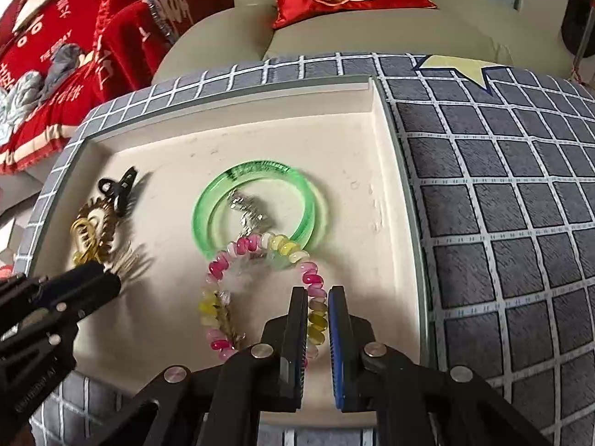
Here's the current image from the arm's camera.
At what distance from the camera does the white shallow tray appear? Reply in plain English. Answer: Judging by eye, the white shallow tray is 0.197 m from the camera.
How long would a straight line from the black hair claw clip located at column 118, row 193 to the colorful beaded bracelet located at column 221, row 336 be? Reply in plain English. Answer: A straight line from the black hair claw clip located at column 118, row 193 to the colorful beaded bracelet located at column 221, row 336 would be 0.147 m long.
